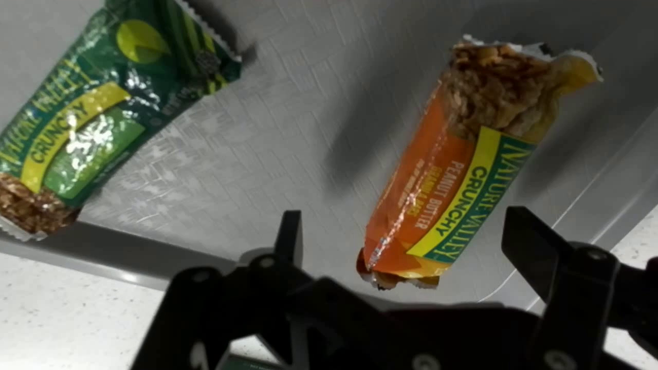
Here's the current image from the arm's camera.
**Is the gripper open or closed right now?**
Open

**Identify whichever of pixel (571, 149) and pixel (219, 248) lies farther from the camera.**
Of the two, pixel (571, 149) and pixel (219, 248), the farther is pixel (219, 248).

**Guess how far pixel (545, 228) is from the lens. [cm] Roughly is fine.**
Pixel (545, 228) sits 13 cm from the camera.

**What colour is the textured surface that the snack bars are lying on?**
Grey

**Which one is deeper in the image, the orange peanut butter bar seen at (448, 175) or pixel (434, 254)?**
Comparing how far pixel (434, 254) and the orange peanut butter bar seen at (448, 175) are from the camera, the farther is pixel (434, 254).

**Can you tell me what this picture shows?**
Two wrapped Nature Valley Crunchy bars, one in a green wrapper and one in an orange peanut butter wrapper, lie on a grey textured tray with a black gripper in the foreground.

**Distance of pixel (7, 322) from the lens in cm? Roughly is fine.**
Pixel (7, 322) is at a depth of 26 cm.

